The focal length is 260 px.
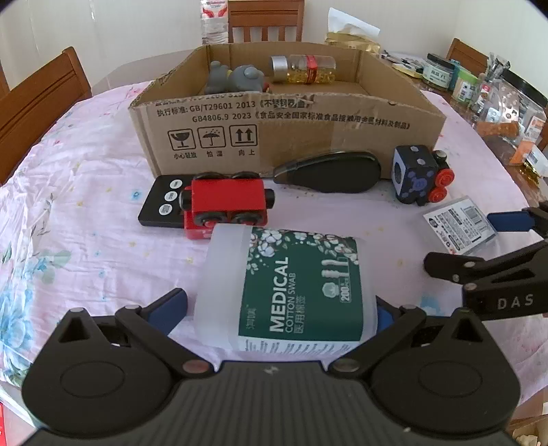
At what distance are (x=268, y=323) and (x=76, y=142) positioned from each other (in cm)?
35.4

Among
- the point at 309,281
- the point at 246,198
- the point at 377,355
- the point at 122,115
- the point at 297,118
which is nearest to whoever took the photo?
the point at 377,355

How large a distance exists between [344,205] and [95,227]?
20.8 centimetres

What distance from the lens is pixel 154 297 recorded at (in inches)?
5.79

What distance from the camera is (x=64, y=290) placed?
5.67 inches

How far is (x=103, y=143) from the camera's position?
0.251 m

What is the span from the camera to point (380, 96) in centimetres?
27.4

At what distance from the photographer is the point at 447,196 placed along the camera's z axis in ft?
0.671

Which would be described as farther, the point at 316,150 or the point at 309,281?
the point at 316,150

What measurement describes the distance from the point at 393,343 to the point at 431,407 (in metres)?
0.029

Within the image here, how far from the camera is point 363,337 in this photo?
10.1 cm

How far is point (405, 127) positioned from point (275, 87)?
8.33 inches

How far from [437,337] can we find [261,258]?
0.081 m

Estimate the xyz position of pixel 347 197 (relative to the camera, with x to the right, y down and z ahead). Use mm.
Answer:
(62, -27, 200)

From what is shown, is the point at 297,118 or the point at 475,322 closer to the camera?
the point at 475,322

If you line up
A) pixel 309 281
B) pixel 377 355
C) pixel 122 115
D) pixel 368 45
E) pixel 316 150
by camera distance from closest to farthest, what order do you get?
pixel 377 355, pixel 309 281, pixel 316 150, pixel 122 115, pixel 368 45

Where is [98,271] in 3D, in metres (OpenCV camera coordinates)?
(-0.128, 0.030, 0.155)

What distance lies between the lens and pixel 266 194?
146mm

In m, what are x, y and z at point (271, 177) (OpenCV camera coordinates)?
(0.000, -0.045, 0.211)

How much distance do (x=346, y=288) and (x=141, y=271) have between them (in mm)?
132

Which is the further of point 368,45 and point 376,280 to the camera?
point 368,45

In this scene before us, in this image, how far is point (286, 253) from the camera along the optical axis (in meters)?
0.119

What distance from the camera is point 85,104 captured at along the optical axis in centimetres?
35.2
